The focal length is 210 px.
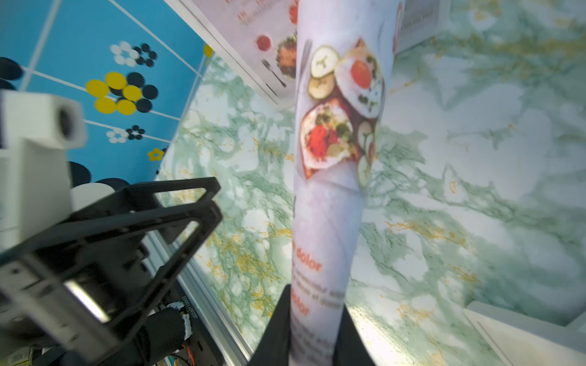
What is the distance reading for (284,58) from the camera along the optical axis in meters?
0.240

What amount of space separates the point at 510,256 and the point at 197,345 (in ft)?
1.375

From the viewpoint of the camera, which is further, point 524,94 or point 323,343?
point 524,94

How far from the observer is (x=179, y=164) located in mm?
401

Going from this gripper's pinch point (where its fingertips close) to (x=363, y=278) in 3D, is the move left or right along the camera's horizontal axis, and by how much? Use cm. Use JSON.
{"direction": "right", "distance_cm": 6.7}

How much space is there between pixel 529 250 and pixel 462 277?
0.057 m

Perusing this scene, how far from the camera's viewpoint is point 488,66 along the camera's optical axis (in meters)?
0.206

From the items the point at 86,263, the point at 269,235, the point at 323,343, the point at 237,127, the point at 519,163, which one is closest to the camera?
the point at 323,343

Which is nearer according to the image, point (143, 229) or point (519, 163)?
point (143, 229)

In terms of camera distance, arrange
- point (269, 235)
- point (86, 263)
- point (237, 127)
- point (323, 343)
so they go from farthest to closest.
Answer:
point (237, 127)
point (269, 235)
point (86, 263)
point (323, 343)

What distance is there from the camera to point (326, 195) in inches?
2.42

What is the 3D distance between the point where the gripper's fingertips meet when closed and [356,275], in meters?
0.163

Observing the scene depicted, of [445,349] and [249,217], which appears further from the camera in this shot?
[249,217]

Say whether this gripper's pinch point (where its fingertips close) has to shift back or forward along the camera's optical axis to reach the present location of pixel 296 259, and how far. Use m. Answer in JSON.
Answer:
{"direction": "back", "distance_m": 0.027}

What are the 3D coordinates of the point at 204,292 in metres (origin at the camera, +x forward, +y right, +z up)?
(0.337, -0.166, -0.175)

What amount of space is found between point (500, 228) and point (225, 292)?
1.154 ft

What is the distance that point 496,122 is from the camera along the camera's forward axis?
7.85 inches

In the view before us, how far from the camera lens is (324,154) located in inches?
2.37

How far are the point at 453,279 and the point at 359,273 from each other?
89mm

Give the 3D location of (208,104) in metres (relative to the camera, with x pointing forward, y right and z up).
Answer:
(0.378, -0.177, 0.129)

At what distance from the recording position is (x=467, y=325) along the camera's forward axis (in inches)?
7.56

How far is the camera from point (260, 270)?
295mm

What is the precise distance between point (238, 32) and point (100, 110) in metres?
0.349

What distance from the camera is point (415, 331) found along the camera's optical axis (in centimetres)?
20.8

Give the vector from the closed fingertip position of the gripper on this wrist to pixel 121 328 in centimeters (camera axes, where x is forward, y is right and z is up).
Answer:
(1.5, -10.0, -2.4)

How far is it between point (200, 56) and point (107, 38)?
150 millimetres

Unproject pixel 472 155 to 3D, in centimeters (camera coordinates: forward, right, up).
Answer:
(20.4, 16.8, 2.2)
